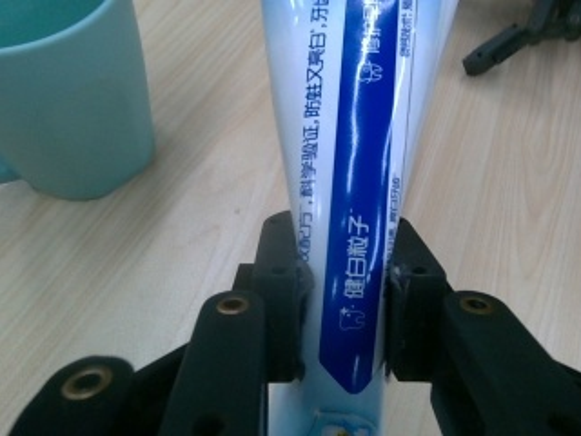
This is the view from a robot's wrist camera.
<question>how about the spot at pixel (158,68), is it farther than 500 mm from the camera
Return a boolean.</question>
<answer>false</answer>
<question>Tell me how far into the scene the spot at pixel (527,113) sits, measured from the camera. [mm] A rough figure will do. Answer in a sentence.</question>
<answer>The camera is 285 mm from the spot at pixel (527,113).</answer>
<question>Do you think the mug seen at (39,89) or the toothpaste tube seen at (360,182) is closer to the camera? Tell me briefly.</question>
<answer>Should be the toothpaste tube.</answer>
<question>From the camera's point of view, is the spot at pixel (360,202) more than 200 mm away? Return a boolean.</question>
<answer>false</answer>
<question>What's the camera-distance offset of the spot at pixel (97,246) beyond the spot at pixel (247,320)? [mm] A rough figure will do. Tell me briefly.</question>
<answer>Estimated 130 mm.</answer>
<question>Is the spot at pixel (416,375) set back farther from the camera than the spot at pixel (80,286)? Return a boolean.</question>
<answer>false</answer>
